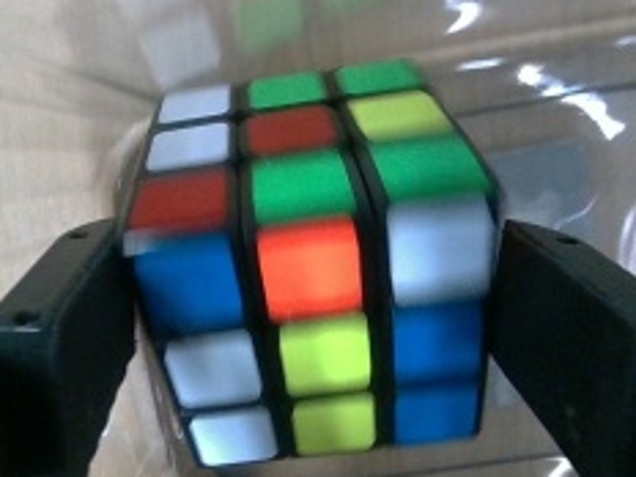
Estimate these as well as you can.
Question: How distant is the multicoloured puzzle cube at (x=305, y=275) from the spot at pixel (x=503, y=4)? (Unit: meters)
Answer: About 0.107 meters.

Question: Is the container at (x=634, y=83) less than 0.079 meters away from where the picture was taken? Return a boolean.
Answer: False

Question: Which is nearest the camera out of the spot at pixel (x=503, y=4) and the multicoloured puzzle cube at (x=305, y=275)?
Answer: The multicoloured puzzle cube at (x=305, y=275).

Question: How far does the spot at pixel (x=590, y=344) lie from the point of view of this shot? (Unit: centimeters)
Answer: About 7.9 centimeters.

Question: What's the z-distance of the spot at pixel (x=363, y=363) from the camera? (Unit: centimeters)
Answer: About 9.7 centimeters.

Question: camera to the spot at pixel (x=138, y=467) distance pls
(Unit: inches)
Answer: About 6.9 inches.

